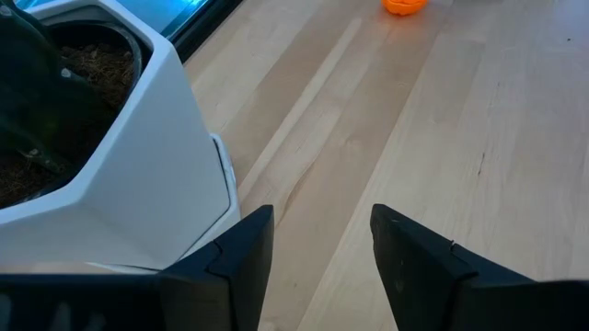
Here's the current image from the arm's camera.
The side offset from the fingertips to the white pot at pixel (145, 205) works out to 8 cm to the left.
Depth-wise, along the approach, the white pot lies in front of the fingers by 3 cm.
